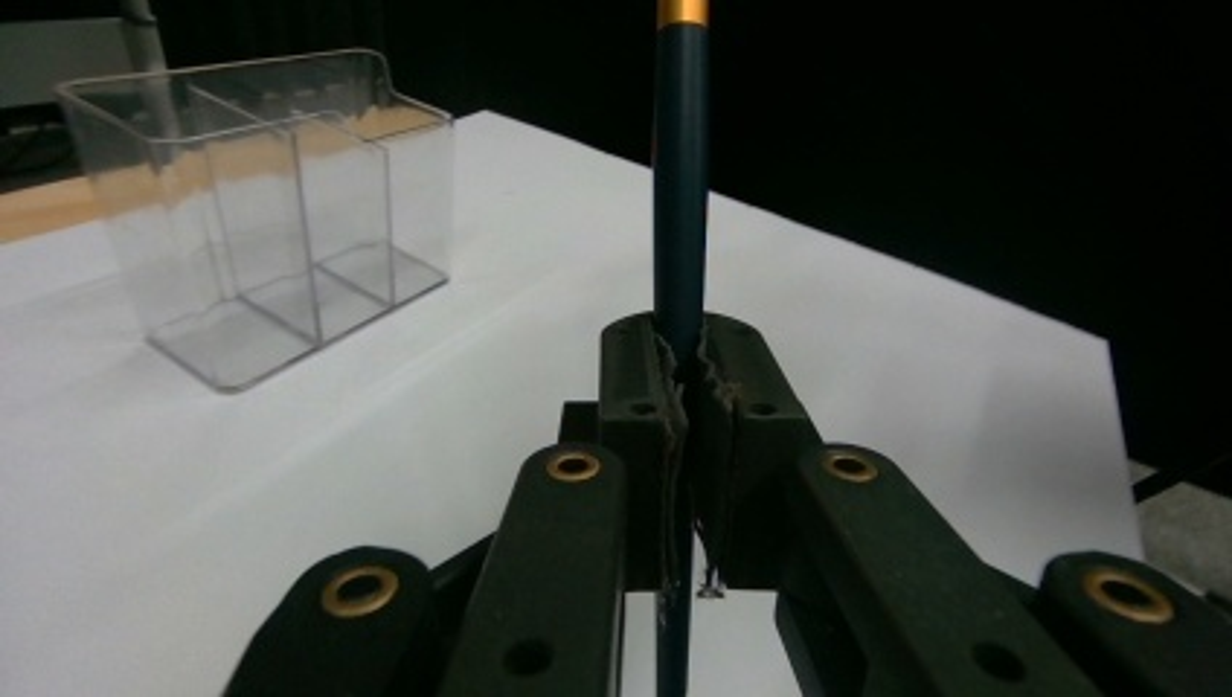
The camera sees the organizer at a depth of 22.1 cm.
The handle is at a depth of 7.9 cm.
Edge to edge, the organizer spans 13.6 cm.
